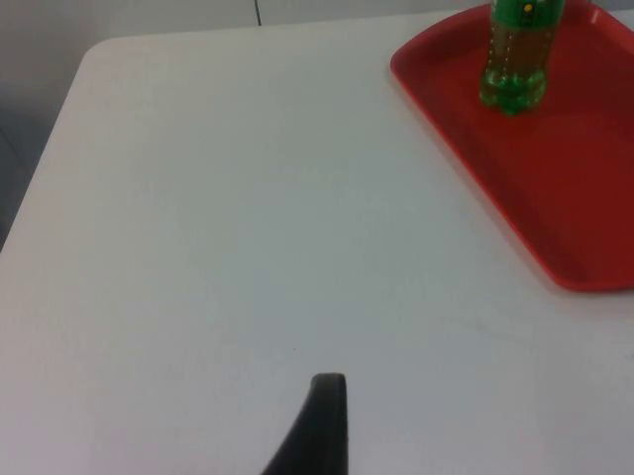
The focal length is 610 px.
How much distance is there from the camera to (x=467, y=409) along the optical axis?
0.409 metres

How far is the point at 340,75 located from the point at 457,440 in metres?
0.419

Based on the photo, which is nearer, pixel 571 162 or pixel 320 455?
pixel 320 455

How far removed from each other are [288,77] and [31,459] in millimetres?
449

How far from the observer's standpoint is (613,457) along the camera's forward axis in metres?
0.381

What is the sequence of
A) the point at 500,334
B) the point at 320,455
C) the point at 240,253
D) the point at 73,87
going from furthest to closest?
the point at 73,87
the point at 240,253
the point at 500,334
the point at 320,455

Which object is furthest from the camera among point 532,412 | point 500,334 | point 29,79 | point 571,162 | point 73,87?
point 29,79

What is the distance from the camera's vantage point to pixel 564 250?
48.6 centimetres

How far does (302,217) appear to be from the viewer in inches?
21.02

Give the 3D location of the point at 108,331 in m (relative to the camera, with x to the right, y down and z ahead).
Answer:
(-0.164, 0.064, 0.473)

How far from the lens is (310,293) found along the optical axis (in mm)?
481

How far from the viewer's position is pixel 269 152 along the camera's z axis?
0.593m

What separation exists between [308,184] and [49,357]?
0.849ft

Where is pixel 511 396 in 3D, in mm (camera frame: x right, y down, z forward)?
(129, 100, 413)

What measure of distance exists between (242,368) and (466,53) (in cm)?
43.3

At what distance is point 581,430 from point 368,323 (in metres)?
0.159

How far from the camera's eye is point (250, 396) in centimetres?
42.8

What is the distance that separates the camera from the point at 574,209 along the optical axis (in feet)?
1.686

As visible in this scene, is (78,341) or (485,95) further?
(485,95)

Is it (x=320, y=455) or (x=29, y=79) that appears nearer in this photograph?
(x=320, y=455)

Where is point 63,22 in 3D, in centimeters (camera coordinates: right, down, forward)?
(-30.7, -27.1, 73.3)

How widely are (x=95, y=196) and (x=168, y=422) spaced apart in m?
0.250

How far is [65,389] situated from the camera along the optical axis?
44.3 cm
